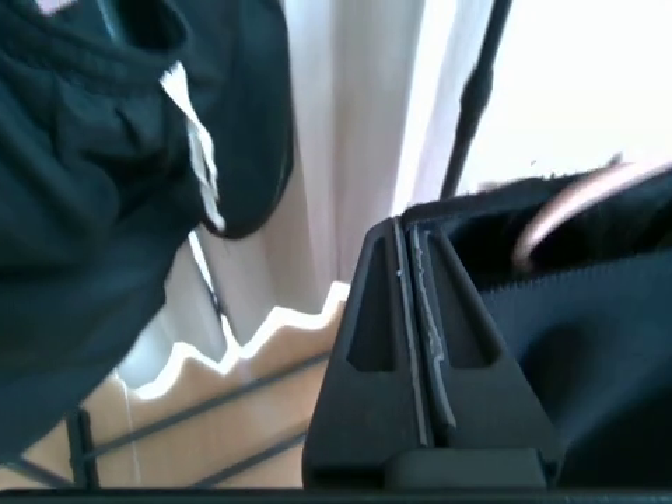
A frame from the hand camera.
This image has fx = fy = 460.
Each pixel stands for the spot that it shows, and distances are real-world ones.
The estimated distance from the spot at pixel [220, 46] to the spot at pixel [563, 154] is 987 millimetres.
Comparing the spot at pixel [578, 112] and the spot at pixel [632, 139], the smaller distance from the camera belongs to the spot at pixel [578, 112].
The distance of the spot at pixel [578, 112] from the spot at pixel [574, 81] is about 122 millimetres.
